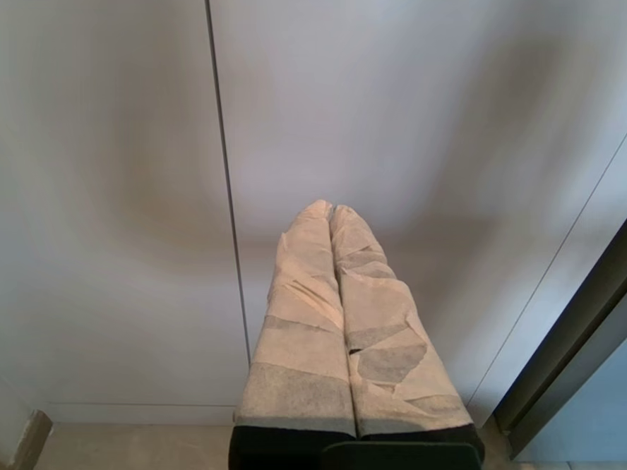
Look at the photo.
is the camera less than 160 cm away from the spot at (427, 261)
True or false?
true
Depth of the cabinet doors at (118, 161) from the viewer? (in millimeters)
494 mm
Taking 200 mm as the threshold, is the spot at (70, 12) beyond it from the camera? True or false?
true
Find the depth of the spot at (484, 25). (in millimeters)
419 mm
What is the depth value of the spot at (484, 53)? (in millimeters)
437 mm
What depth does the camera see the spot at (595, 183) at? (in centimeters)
55.5 cm
